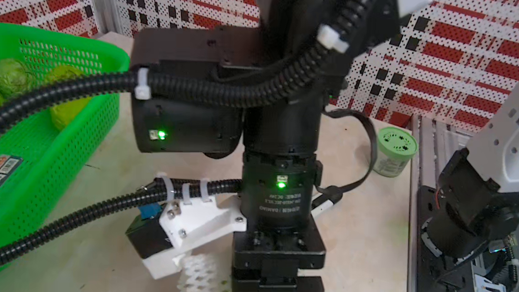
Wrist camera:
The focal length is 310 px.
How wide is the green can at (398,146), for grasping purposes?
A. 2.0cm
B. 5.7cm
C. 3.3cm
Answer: B
